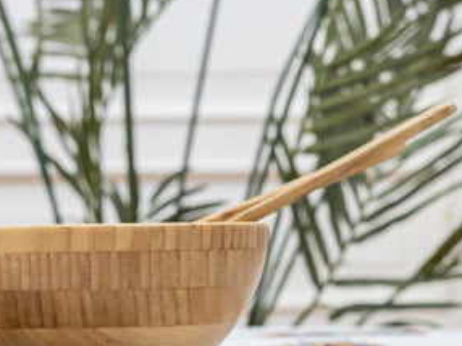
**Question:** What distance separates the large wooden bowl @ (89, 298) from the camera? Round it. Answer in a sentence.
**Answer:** The camera sees the large wooden bowl @ (89, 298) at a depth of 144 centimetres.

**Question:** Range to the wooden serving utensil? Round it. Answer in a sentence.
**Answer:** The distance from the camera to the wooden serving utensil comes out to 154 centimetres.

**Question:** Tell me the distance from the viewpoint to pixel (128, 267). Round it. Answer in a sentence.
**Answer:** Seen from the camera, pixel (128, 267) lies at a depth of 143 centimetres.

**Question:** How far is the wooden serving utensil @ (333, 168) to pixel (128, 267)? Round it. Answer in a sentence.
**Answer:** The segment joining the wooden serving utensil @ (333, 168) and pixel (128, 267) has a length of 20 centimetres.

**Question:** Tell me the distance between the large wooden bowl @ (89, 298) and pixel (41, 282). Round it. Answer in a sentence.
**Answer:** distance from the large wooden bowl @ (89, 298) to pixel (41, 282) is roughly 4 centimetres

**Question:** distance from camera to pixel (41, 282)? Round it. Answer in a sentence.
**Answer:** From where the picture was taken, pixel (41, 282) is about 143 centimetres away.

